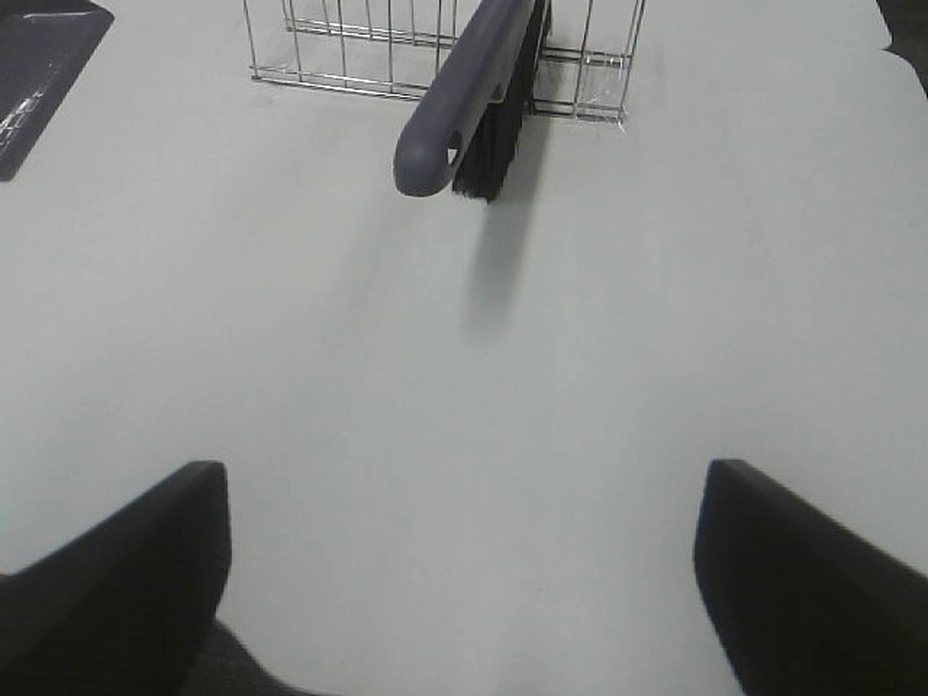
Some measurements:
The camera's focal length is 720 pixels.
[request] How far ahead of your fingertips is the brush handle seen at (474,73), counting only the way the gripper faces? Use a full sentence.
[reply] The approach-axis offset between the TCP and the brush handle seen at (474,73) is 27.6 cm.
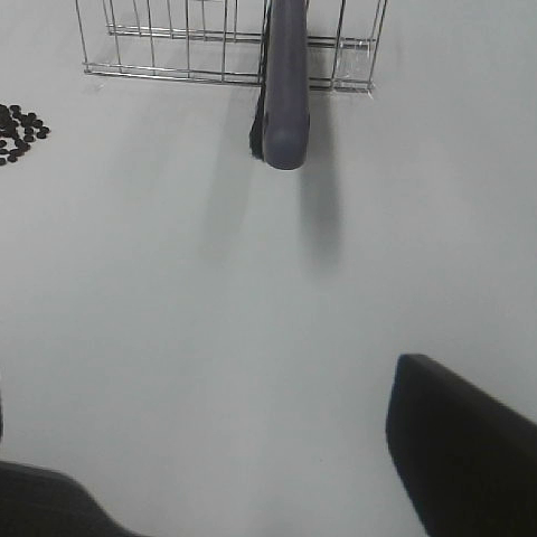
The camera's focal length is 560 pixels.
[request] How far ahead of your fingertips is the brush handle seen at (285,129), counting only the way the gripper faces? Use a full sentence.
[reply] The approach-axis offset between the TCP and the brush handle seen at (285,129) is 22.8 cm.
